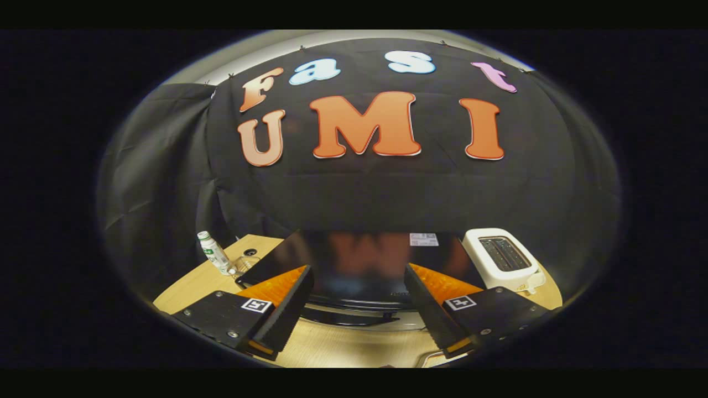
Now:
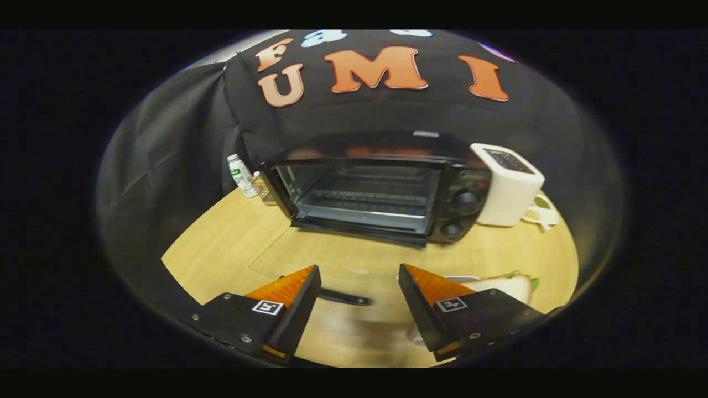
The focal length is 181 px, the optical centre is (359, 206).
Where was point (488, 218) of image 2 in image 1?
hidden
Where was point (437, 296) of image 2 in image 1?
on the gripper
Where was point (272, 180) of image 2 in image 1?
hidden
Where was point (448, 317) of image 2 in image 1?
on the gripper
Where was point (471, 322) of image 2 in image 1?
on the gripper
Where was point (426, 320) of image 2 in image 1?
on the gripper
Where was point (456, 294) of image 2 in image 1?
on the gripper
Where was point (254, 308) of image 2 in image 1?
on the gripper
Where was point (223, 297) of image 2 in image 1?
on the gripper
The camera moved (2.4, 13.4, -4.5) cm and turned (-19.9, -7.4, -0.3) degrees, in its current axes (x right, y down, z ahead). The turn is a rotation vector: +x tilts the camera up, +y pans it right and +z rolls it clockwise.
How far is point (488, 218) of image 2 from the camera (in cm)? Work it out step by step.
In image 1: hidden, so can't triangulate
Depth ~ 29.9 cm
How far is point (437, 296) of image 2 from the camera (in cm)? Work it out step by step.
In image 1: it moves with the camera, so can't triangulate
Depth ~ 8.8 cm
